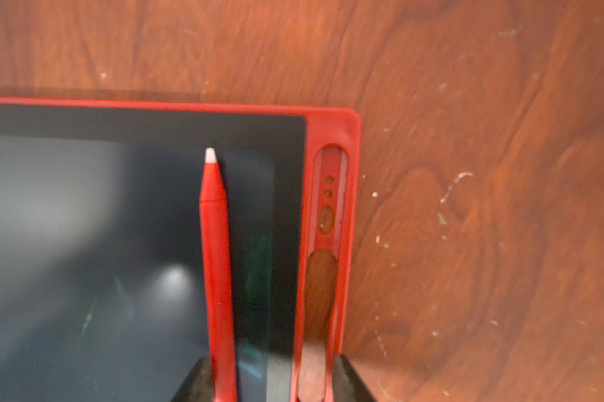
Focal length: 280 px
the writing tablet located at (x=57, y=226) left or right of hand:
Left
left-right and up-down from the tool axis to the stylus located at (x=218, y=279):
20 millimeters left, then 29 millimeters up
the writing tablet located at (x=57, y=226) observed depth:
99 millimeters
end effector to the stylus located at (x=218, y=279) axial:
10 millimeters
